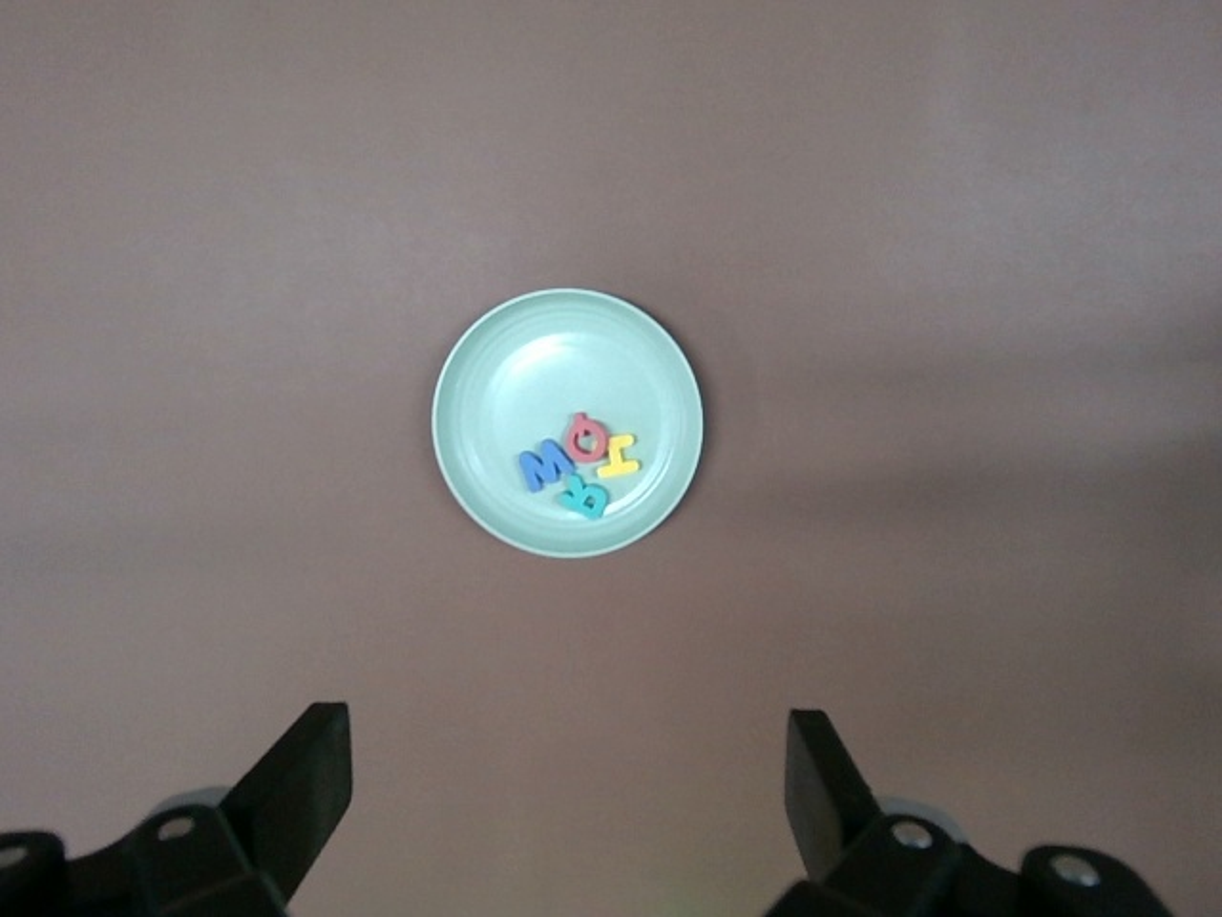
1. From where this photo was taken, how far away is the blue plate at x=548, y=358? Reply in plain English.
Looking through the camera, the blue plate at x=548, y=358 is about 55.3 centimeters away.
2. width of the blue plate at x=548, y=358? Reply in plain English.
The breadth of the blue plate at x=548, y=358 is about 19.8 centimeters.
